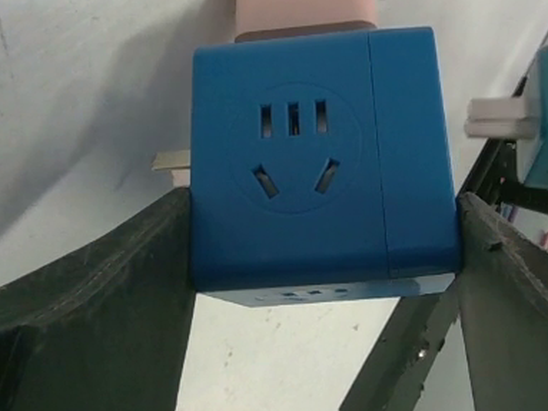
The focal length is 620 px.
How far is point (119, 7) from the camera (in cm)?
16.2
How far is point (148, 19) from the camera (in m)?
0.171
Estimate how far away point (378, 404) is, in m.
0.406
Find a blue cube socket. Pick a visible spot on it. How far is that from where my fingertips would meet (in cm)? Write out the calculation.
Where the fingertips would meet: pixel (327, 202), depth ~ 14.9 cm
Blue cube socket: pixel (324, 209), depth ~ 13.2 cm
Forward = object depth - fingertip depth = 13.2 - 14.9 = -1.7 cm
Right of the fingertips ~ 0.0 cm
Down from the fingertips ~ 0.0 cm
Distance = sqrt(forward**2 + right**2 + down**2) = sqrt((-1.7)**2 + 0.0**2 + 0.0**2) = 1.7 cm
